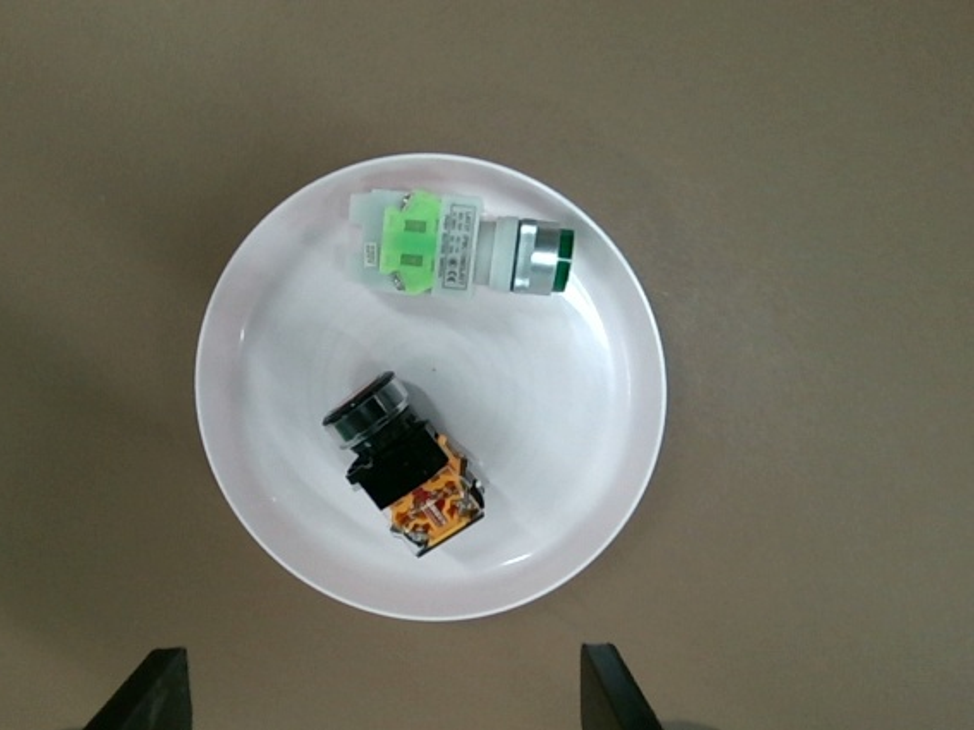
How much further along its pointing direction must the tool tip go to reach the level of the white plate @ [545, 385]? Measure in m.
0.111
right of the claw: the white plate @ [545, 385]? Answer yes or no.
yes
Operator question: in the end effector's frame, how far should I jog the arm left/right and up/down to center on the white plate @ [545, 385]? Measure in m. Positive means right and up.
0.059, 0.059
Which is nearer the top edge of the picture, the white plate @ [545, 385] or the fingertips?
the white plate @ [545, 385]
